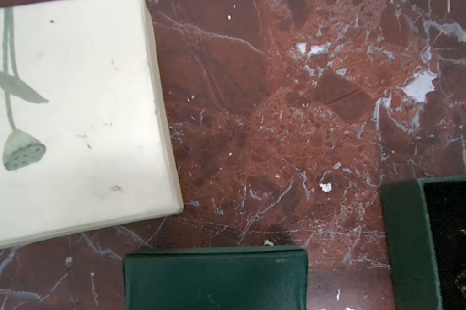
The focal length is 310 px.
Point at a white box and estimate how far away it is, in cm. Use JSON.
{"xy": [75, 172], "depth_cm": 12.1}
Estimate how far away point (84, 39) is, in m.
0.124
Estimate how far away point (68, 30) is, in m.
0.123
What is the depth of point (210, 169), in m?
0.163
